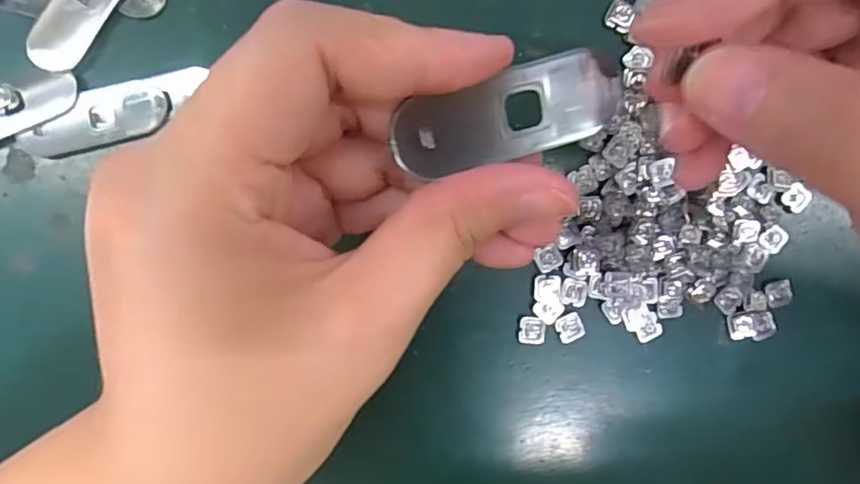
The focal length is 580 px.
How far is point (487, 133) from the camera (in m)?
0.122
